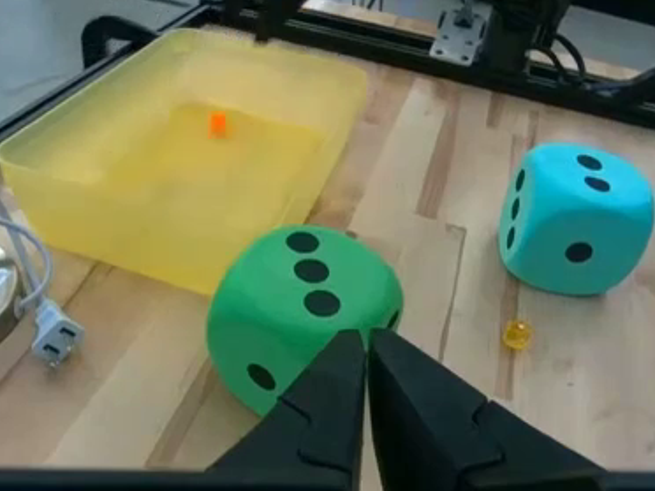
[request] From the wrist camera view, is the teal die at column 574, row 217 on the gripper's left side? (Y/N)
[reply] N
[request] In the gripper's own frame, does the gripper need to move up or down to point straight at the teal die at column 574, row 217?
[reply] down
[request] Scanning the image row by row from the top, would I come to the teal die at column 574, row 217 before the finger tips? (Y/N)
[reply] Y
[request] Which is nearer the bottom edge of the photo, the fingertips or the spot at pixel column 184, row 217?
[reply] the fingertips
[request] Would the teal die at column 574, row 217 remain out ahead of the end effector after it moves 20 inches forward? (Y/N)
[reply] N
